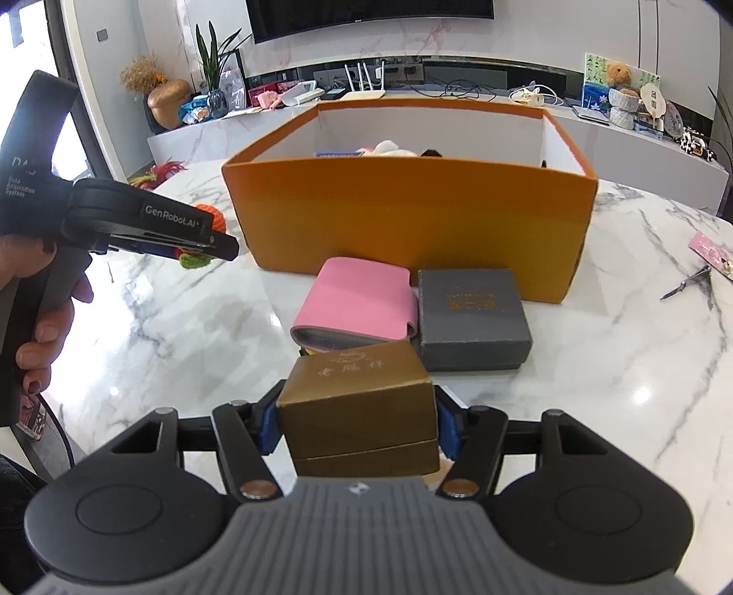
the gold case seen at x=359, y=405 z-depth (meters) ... 0.108
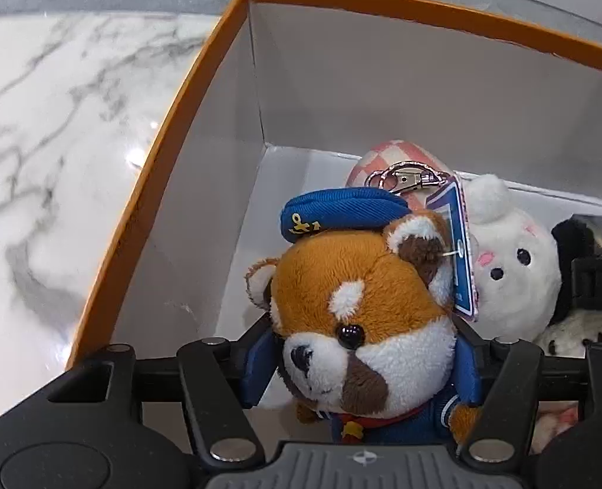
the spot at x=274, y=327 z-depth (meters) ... 0.130
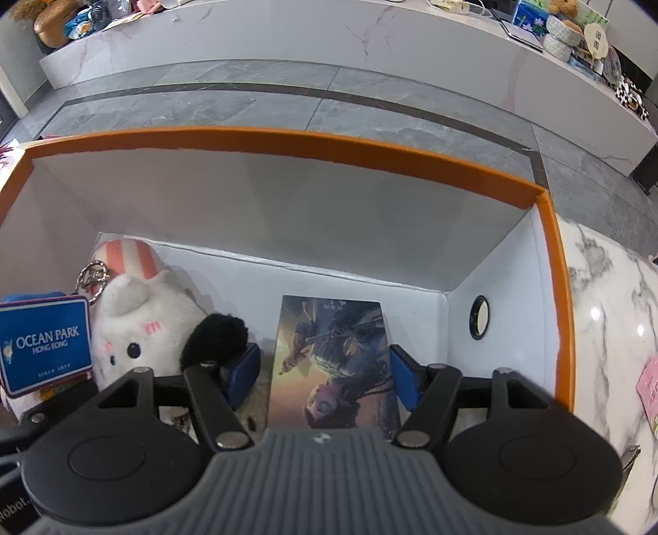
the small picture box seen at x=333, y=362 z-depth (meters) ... 0.127
